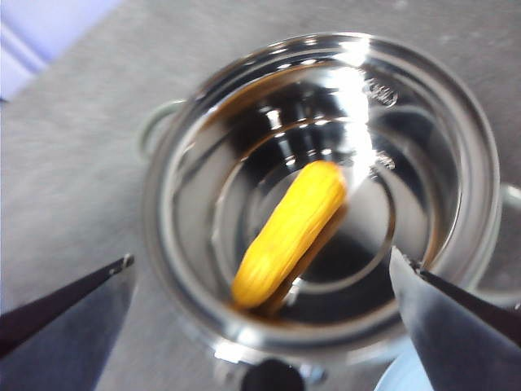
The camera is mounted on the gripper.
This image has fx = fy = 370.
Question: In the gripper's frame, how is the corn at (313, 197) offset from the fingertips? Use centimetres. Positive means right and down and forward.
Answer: (4, 3, 15)

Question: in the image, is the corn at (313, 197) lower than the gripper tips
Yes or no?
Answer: no

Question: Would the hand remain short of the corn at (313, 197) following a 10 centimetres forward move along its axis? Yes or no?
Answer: yes

